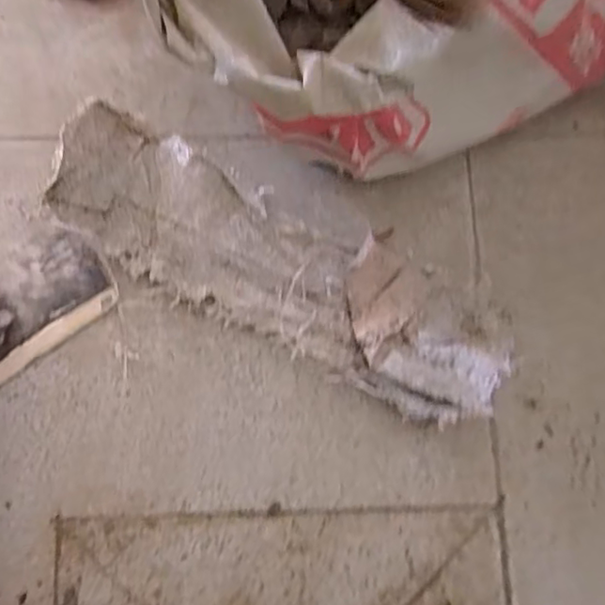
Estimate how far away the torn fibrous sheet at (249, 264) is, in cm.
46.2
